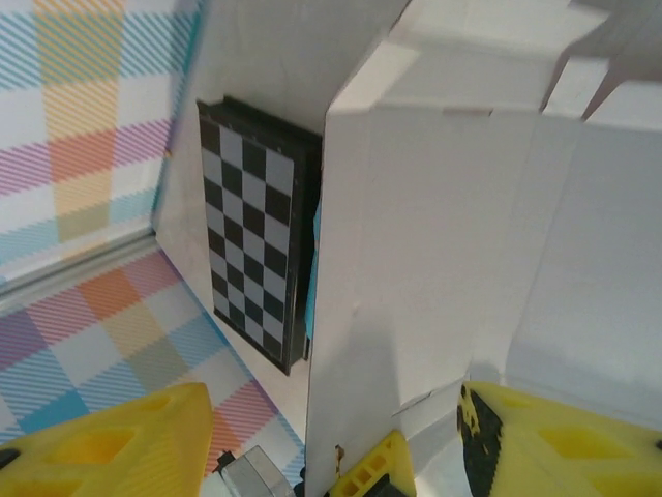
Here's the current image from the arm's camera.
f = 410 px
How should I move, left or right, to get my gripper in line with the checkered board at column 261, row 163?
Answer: left
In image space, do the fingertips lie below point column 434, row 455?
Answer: no
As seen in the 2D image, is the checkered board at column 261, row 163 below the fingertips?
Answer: no
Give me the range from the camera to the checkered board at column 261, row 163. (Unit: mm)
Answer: 446 millimeters
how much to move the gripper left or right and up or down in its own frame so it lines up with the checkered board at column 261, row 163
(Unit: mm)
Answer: left: 75 millimeters, down: 39 millimeters
